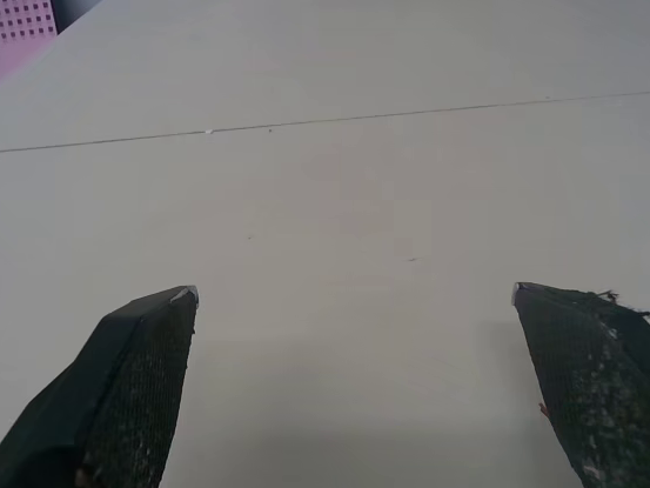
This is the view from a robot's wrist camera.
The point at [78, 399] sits 6.0 centimeters from the camera.
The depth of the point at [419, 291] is 13.2 centimeters.
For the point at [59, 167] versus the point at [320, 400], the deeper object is the point at [59, 167].
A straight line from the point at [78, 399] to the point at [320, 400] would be 5.7 centimeters long.
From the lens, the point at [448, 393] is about 10.3 centimeters away.
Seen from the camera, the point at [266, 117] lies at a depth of 22.9 centimeters.
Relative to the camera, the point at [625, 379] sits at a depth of 6.5 centimeters.
